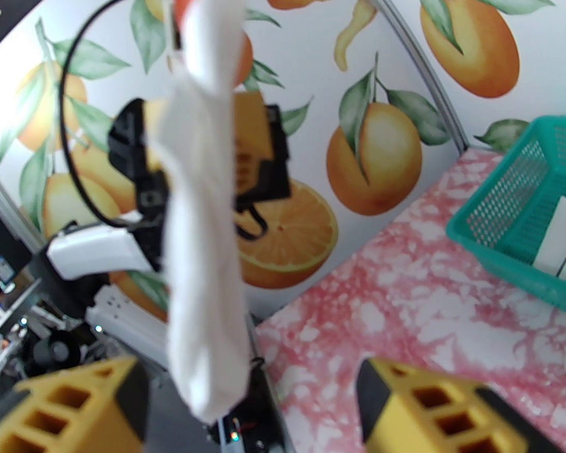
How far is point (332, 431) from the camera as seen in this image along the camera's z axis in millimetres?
433

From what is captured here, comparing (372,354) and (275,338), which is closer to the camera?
(372,354)

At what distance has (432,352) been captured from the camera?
443 millimetres

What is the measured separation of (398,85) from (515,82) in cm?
31.9

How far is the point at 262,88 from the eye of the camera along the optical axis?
710 millimetres

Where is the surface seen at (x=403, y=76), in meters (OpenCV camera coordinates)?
(0.311, -0.372, 0.776)

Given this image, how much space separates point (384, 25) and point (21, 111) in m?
0.897

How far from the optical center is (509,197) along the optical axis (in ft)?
1.632

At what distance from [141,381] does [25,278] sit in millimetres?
980

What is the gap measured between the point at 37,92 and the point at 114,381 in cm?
79.0

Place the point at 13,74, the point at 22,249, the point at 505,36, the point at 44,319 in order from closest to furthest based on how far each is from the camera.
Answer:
the point at 505,36
the point at 13,74
the point at 22,249
the point at 44,319

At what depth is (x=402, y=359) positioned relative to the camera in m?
0.469

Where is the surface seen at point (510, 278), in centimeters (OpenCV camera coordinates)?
(33.5, 7.9, 41.6)

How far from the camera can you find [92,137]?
0.647 metres

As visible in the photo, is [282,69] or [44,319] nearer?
[282,69]

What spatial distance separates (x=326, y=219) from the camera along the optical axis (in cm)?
83.3

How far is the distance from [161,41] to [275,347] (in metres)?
0.682

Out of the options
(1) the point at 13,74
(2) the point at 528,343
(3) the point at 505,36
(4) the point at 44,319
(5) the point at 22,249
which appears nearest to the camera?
(2) the point at 528,343

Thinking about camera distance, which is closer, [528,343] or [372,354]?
[528,343]

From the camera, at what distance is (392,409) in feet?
0.232

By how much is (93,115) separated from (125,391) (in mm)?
723

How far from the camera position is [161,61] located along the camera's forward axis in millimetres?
639

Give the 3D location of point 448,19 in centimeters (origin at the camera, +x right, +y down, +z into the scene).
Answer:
(37.1, -43.7, 57.8)
